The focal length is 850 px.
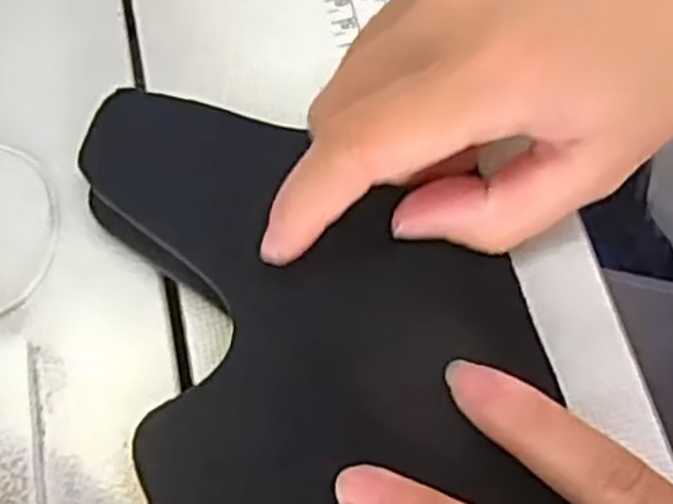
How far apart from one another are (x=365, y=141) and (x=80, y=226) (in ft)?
0.330

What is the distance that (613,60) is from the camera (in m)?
0.197

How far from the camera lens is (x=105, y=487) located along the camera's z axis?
0.704 feet

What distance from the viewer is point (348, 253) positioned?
0.235m

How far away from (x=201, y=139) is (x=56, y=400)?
87mm

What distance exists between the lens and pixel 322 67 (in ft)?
0.903

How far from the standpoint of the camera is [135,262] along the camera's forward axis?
246mm

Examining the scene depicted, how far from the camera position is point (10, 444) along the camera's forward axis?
0.694 feet

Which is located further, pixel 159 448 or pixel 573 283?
pixel 573 283

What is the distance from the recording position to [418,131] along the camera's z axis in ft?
0.635

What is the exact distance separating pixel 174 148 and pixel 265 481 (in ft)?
0.332

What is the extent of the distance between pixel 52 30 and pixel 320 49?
0.093 metres

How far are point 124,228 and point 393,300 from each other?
0.082 m

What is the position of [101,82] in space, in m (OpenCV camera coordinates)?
(-0.077, -0.055, 0.275)

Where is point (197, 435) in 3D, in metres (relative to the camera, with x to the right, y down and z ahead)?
(-0.037, 0.048, 0.217)

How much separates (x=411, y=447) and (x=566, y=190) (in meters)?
0.075

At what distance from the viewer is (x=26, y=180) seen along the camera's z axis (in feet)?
0.846

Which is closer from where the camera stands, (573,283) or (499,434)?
(499,434)

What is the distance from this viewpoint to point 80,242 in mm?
248

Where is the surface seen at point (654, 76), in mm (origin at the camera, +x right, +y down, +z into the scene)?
(73, -40, 204)
